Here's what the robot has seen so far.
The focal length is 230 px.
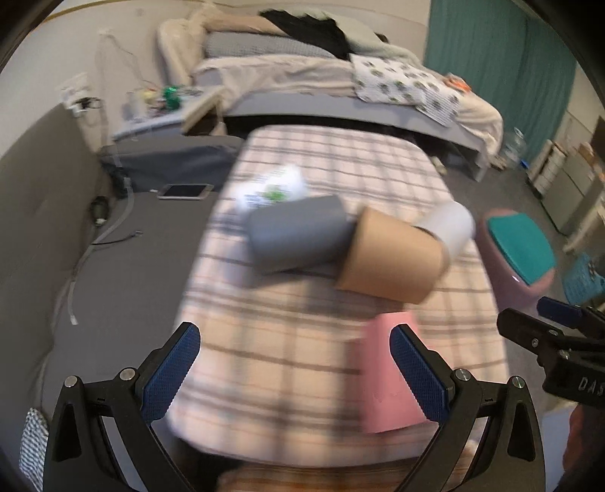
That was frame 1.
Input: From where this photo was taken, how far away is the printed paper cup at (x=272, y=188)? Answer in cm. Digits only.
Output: 25.3
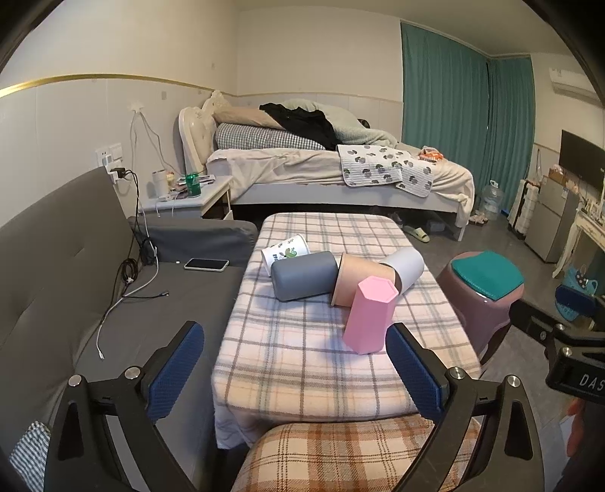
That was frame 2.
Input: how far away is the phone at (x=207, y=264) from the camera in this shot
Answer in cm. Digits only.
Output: 81.6
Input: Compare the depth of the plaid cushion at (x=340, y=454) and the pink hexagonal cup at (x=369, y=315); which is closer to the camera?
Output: plaid cushion
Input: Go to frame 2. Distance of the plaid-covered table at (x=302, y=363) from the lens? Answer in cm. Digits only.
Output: 28.8
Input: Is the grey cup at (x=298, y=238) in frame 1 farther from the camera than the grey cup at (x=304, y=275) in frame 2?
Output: No.
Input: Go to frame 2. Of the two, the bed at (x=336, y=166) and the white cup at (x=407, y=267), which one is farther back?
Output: bed
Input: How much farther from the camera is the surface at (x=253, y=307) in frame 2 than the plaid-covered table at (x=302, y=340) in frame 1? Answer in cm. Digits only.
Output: 16.5
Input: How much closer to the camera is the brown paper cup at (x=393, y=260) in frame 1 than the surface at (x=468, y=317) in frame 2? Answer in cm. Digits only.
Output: 28.2
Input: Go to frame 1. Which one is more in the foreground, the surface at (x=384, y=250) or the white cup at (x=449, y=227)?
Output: surface at (x=384, y=250)
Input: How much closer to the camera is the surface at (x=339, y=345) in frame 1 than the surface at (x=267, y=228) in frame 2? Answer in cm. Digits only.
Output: 42.4
